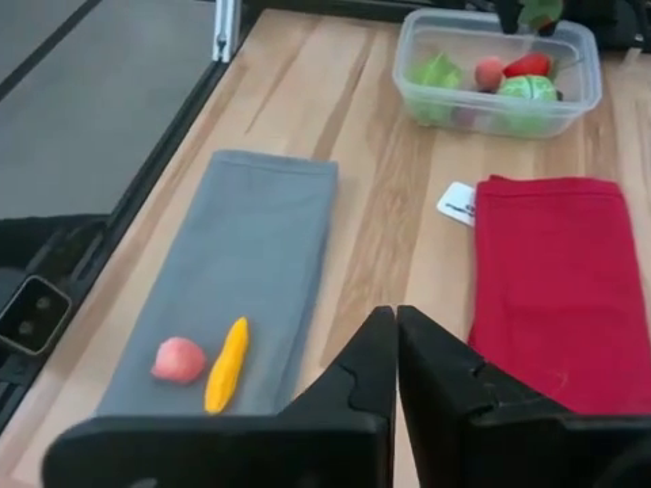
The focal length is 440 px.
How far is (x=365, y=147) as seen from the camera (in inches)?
15.75

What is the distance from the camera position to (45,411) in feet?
0.962

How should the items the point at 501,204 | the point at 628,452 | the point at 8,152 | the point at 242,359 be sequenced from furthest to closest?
the point at 8,152
the point at 501,204
the point at 242,359
the point at 628,452

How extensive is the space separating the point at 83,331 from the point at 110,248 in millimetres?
70

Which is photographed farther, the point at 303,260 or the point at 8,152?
the point at 8,152

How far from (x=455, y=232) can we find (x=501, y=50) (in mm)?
208

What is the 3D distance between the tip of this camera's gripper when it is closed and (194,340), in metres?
0.228

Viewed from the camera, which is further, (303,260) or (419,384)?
(303,260)

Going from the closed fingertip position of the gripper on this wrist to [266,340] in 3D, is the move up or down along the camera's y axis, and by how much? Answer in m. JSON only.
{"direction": "down", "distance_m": 0.047}

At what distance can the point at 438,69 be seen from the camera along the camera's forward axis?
39.7cm

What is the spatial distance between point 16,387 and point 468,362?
33.3 centimetres

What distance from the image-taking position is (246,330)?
0.301m

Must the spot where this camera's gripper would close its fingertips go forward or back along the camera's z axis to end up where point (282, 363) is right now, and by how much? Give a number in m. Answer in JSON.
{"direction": "forward", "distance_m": 0.184}

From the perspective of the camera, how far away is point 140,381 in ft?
0.957

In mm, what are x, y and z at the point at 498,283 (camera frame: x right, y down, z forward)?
(122, 28, 303)

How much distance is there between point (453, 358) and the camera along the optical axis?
0.074 meters

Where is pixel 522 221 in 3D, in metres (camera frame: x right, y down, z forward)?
(0.153, -0.017, 0.331)

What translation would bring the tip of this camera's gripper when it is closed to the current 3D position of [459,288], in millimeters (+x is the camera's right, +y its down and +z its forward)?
(81, 13, 210)

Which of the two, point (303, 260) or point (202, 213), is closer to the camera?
point (303, 260)

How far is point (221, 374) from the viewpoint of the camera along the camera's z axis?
0.923ft

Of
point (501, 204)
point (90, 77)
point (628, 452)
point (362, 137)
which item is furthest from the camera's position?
point (90, 77)

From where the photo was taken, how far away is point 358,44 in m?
0.485

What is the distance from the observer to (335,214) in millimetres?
362

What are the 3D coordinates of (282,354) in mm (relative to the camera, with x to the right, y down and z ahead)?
(-28, 74, 295)

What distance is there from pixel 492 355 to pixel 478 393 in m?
0.237

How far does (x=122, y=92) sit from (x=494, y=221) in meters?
1.809

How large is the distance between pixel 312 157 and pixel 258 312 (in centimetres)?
15.6
